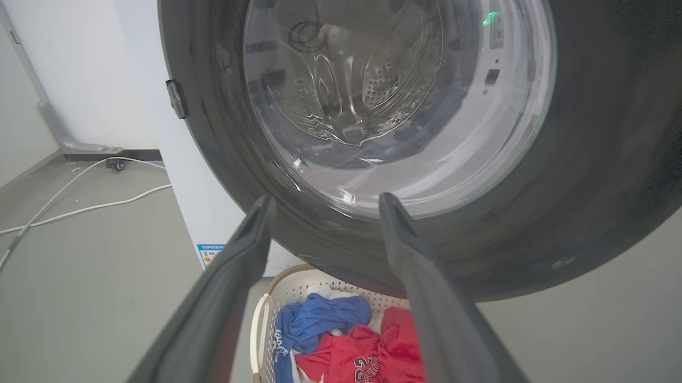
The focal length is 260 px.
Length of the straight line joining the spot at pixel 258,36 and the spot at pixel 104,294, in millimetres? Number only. 663
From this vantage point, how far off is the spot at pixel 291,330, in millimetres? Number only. 451
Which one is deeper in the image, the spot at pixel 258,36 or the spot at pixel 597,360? spot at pixel 597,360
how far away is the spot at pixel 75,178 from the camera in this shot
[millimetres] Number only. 919
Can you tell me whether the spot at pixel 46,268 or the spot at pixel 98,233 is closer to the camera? spot at pixel 46,268
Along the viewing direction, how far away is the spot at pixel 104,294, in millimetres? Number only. 577
